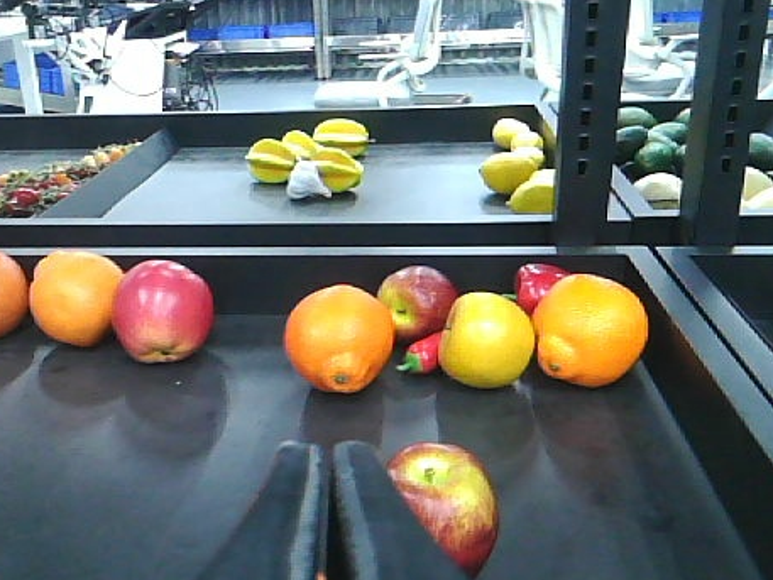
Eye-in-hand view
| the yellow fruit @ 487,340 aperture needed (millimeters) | 74 |
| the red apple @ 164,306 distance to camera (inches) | 30.1 |
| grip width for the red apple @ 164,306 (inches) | 3.5 |
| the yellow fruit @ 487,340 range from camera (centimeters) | 69.0 |
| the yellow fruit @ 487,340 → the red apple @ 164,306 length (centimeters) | 29.2 |
